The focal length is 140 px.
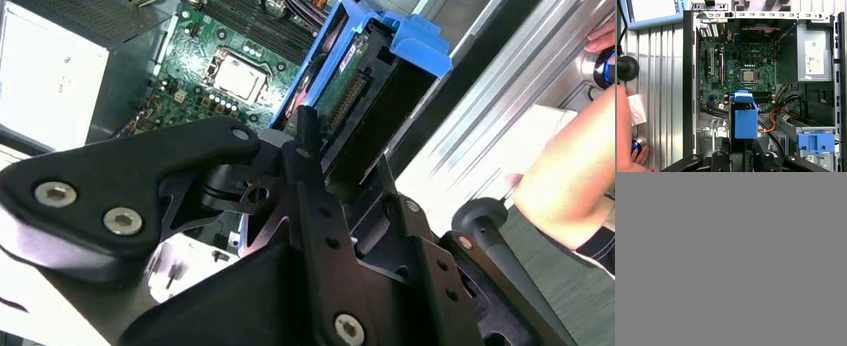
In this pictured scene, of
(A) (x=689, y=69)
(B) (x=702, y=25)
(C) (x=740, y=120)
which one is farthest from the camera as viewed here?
(B) (x=702, y=25)

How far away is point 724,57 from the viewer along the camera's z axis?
397mm

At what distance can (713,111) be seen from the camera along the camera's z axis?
1.315 feet

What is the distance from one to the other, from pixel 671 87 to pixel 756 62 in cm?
29.3

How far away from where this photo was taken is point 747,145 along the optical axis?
0.414ft

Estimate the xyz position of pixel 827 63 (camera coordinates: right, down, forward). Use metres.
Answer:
(0.219, -0.055, 0.324)

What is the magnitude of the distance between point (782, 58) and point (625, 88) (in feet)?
1.663

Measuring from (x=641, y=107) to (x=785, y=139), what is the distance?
0.458m

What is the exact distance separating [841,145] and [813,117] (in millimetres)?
119

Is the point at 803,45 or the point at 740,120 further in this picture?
the point at 803,45

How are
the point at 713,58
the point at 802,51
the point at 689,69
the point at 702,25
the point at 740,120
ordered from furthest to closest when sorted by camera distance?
the point at 713,58, the point at 702,25, the point at 802,51, the point at 689,69, the point at 740,120

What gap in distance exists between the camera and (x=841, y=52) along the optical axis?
315 mm

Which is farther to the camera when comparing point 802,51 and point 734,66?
point 734,66

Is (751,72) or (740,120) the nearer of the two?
(740,120)

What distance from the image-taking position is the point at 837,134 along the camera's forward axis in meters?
0.314

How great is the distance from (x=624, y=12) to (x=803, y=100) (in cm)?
63.6

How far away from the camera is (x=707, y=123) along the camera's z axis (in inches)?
14.93

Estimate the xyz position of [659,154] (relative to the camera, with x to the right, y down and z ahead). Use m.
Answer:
(-0.241, 0.223, 0.470)

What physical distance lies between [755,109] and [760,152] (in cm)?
3.5

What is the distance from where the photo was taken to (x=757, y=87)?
461 mm

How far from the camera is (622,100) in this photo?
422 millimetres

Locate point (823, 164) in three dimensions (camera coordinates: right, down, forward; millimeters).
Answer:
(204, 172, 314)

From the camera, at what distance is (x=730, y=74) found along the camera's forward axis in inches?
18.13
